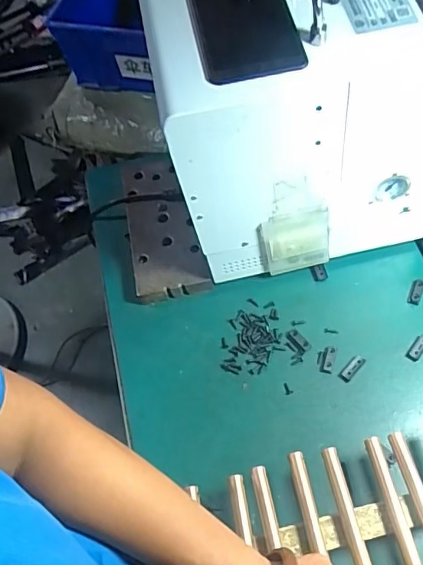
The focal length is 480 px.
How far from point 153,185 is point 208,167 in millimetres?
299

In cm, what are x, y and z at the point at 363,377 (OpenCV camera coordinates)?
(19.4, 12.0, 58.0)

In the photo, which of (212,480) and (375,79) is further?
(212,480)

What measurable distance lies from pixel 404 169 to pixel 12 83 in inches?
96.36

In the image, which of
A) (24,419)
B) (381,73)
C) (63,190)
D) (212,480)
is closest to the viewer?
(24,419)

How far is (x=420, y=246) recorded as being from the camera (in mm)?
676

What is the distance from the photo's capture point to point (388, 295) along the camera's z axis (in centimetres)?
63.7

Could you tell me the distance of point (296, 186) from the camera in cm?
53.9

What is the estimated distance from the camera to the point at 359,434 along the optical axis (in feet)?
1.78

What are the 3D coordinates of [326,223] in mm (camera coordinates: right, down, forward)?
(144, -72, 592)

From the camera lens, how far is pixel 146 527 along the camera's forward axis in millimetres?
364

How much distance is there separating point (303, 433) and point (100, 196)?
0.49m

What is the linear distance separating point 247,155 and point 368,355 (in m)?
0.29

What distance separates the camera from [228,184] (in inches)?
20.62

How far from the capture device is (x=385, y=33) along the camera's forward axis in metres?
0.46

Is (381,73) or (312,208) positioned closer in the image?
(381,73)

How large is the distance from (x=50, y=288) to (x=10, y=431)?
1.60 m

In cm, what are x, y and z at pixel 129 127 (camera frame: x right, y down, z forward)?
(-18.4, -35.7, 125.8)

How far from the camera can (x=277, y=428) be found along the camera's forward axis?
22.15 inches

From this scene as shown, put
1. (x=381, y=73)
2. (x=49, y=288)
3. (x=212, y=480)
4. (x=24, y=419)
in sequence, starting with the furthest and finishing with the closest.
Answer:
1. (x=49, y=288)
2. (x=212, y=480)
3. (x=381, y=73)
4. (x=24, y=419)

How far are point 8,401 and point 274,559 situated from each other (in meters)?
0.26

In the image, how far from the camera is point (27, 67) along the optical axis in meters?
2.56

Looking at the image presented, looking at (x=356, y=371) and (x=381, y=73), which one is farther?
(x=356, y=371)
